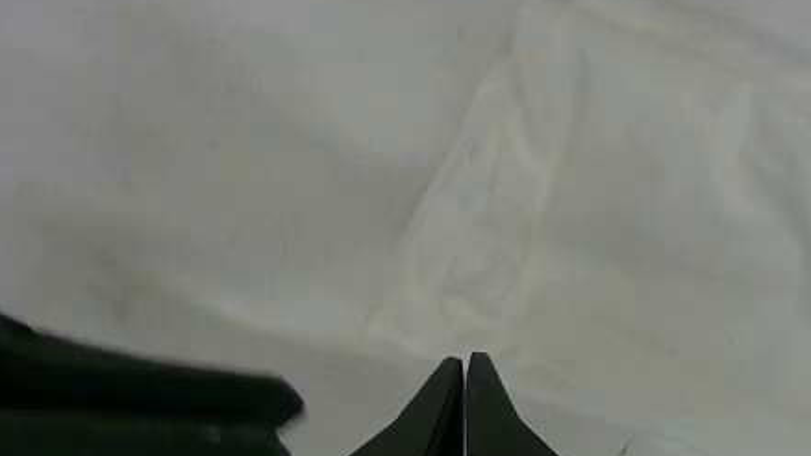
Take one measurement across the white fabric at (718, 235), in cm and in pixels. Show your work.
Physical span ≈ 13.7 cm
Opposite edges: (644, 427), (789, 52)
Apparent span = √((789 - 644)² + (427 - 52)²) = 402 px
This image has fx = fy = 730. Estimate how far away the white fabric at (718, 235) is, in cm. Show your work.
Distance from the camera = focal length × physical span / apparent span = 730 × 13.7 / 402 = 24.9 cm
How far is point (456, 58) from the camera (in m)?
0.280
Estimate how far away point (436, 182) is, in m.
0.289
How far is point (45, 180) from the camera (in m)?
0.382
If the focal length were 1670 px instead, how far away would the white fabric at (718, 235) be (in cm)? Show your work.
Distance from the camera = focal length × physical span / apparent span = 1670 × 13.7 / 402 = 56.9 cm
